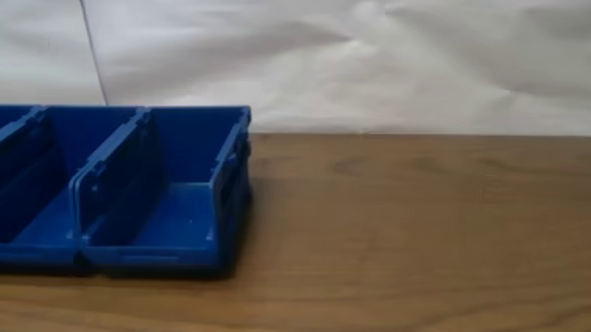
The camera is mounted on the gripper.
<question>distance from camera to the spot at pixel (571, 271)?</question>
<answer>36.7 centimetres</answer>
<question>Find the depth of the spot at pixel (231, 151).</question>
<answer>38.7 centimetres</answer>
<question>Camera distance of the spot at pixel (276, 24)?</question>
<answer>54.2 centimetres</answer>
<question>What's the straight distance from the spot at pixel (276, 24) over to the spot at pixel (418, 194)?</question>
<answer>22.9 centimetres</answer>
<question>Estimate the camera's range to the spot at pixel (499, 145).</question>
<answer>56.8 centimetres</answer>
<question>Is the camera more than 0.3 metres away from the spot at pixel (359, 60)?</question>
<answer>Yes</answer>
